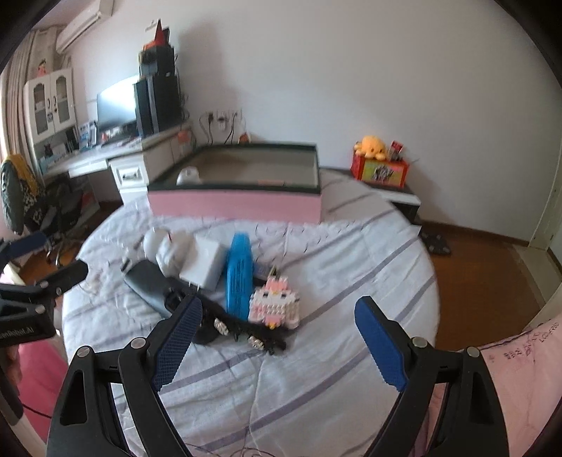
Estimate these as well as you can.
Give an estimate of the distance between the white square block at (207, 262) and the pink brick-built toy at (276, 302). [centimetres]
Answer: 8.1 cm
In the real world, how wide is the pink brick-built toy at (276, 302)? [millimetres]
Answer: 42 mm
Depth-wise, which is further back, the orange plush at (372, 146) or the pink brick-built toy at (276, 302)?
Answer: the orange plush
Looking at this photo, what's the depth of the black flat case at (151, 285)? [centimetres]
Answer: 20.0 cm
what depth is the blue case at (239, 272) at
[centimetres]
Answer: 20.4 cm
